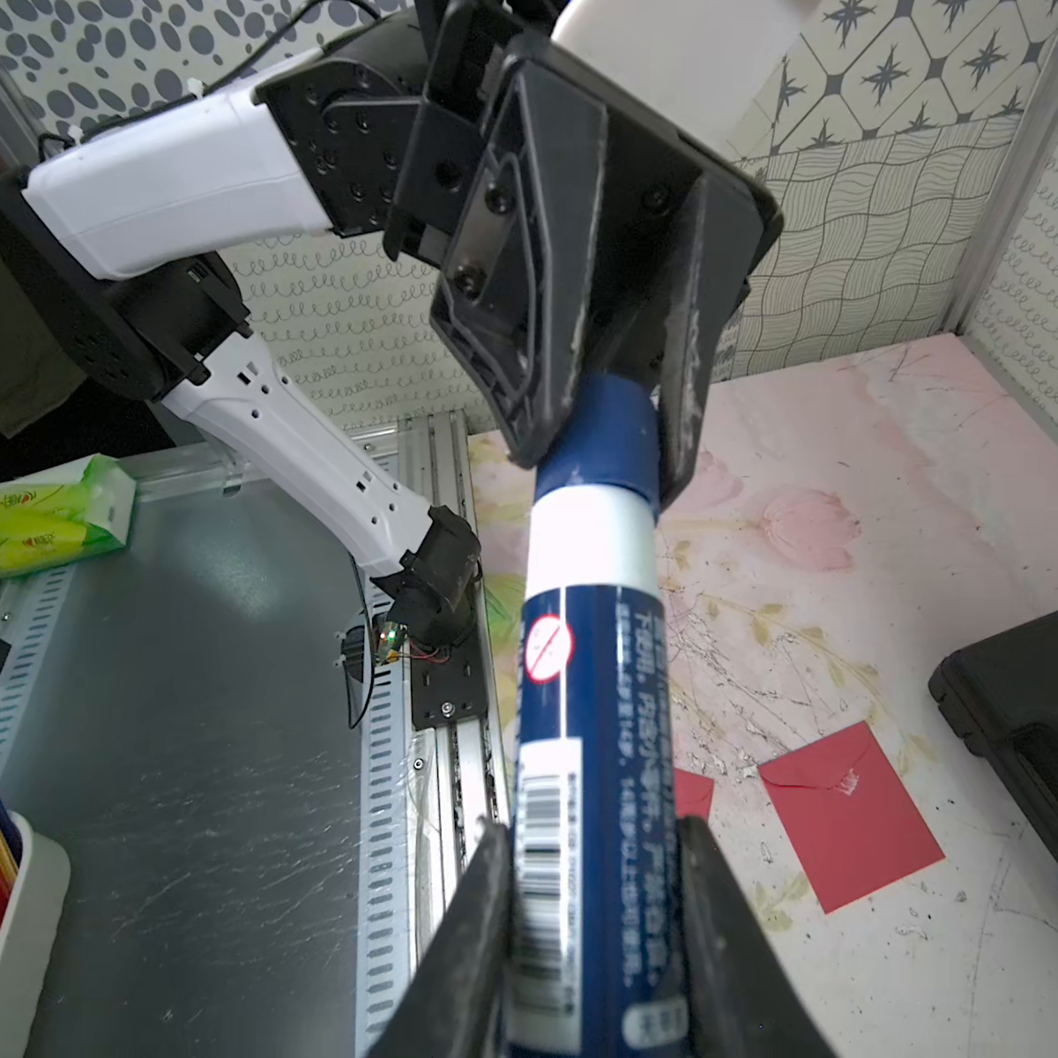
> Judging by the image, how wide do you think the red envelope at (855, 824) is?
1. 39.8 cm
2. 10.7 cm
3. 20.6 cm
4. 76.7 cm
2. 10.7 cm
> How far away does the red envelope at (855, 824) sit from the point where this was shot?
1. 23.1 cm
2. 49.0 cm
2. 49.0 cm
